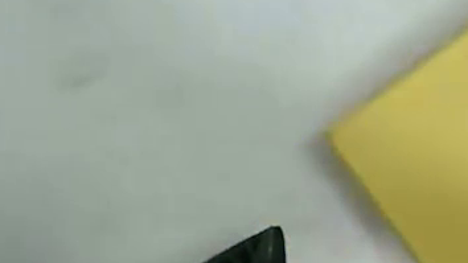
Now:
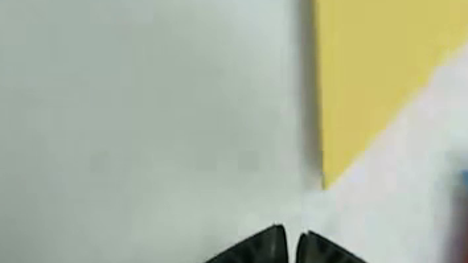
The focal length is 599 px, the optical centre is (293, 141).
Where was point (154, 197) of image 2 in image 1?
[320, 246]
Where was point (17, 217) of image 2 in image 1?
[171, 262]
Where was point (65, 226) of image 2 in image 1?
out of view
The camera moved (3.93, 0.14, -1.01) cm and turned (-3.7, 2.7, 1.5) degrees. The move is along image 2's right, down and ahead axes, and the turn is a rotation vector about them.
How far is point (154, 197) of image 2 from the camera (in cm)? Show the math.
Match in image 1: (320, 246)
Lens distortion: small
Corrected for the turn = (320, 246) rotated by (3.7, -2.7, -1.5) degrees = (294, 206)
Disparity in x = 294 - 154 = 140 px
Pixels from centre = 294 - 293 = 1 px
Depth = (focal length * move right - pixels from centre * move ahead) / disparity = (599 * 3.93 - 1 * (-1.01)) / 140 = (2354.07 - (-1.01)) / 140 = 2355.08 / 140 = 16.8 cm
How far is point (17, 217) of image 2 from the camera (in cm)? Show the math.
Match in image 1: (171, 262)
Lens distortion: small
Corrected for the turn = (171, 262) rotated by (3.7, -2.7, -1.5) degrees = (146, 227)
Disparity in x = 146 - 17 = 129 px
Pixels from centre = 146 - 293 = -147 px
Depth = (focal length * move right - pixels from centre * move ahead) / disparity = (599 * 3.93 - (-147) * (-1.01)) / 129 = (2354.07 - 148.47) / 129 = 2205.6 / 129 = 17.1 cm
